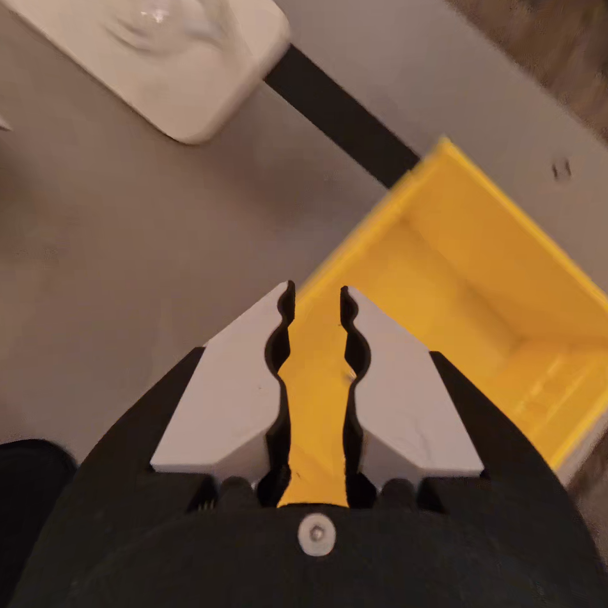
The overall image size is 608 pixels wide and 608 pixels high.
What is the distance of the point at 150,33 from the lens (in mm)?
313

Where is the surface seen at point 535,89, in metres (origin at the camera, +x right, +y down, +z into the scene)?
(0.245, -0.224, 0.333)

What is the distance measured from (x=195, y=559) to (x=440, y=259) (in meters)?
0.326

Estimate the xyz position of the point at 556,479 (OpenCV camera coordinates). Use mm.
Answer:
(50, 35, 57)

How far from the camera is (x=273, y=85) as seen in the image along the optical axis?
1.067ft

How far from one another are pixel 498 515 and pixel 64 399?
0.367m

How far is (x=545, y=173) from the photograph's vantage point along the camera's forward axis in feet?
1.079

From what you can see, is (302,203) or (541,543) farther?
(302,203)

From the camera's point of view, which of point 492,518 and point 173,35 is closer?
point 492,518

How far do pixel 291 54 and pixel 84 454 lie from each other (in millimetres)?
439

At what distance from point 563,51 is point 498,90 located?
3.902 ft

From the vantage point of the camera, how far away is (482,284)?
0.306 meters

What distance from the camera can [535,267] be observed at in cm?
24.1

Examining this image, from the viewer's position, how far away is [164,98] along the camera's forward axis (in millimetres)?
318

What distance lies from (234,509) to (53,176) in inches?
14.89

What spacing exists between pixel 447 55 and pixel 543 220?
0.198m

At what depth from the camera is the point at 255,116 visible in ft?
1.061

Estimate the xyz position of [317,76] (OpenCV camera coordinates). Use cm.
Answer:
(1.5, -22.6, 32.7)

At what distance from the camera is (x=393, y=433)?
0.222ft

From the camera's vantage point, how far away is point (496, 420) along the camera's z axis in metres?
0.070
